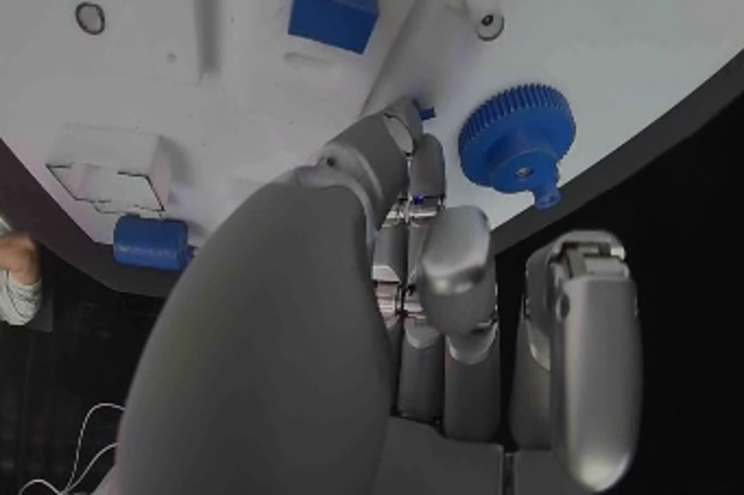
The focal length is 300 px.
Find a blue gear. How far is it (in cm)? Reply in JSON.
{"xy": [516, 140], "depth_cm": 12.3}
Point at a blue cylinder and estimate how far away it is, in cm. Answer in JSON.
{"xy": [138, 240], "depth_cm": 20.2}
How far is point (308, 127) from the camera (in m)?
0.132
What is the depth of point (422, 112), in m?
0.128
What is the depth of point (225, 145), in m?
0.143
